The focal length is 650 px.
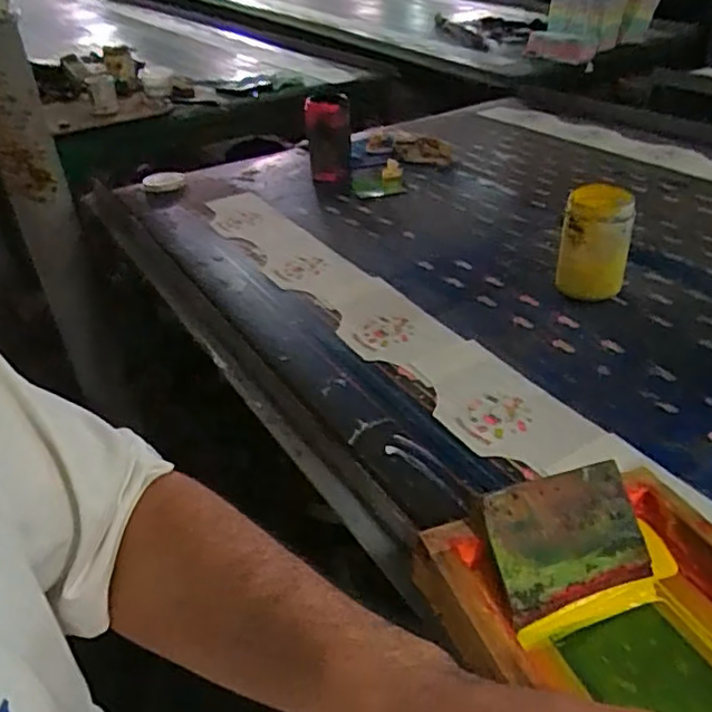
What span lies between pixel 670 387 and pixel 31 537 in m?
0.73

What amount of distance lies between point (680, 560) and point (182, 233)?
3.627 ft

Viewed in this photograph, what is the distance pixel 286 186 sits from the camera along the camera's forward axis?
147.0cm

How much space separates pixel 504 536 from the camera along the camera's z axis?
529 mm

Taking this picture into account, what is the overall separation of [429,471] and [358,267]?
0.52m

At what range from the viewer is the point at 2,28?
1298 millimetres

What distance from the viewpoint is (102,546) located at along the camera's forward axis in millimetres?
339

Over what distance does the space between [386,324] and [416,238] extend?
34.9 cm

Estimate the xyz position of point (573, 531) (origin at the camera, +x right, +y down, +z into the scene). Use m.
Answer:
(0.183, 0.148, 0.548)

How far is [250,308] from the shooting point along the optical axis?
103.7 centimetres

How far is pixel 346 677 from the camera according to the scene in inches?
9.80

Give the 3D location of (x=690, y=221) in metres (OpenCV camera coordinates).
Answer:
(0.628, -0.253, 1.220)

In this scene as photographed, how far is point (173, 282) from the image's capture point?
1157mm

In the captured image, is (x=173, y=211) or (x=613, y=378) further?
(x=173, y=211)

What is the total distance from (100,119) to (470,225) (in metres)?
1.78

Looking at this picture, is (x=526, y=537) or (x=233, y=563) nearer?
(x=233, y=563)

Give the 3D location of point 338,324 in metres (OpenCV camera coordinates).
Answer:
(-0.026, -0.047, 0.958)

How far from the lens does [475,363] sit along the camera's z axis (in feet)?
2.79

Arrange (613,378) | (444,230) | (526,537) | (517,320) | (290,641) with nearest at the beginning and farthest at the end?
(290,641)
(526,537)
(613,378)
(517,320)
(444,230)

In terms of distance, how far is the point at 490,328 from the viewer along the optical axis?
0.92 metres

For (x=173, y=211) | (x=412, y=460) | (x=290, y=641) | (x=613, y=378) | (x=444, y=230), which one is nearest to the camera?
(x=290, y=641)

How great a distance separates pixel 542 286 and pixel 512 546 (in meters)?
0.58

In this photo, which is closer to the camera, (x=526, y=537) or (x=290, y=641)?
(x=290, y=641)
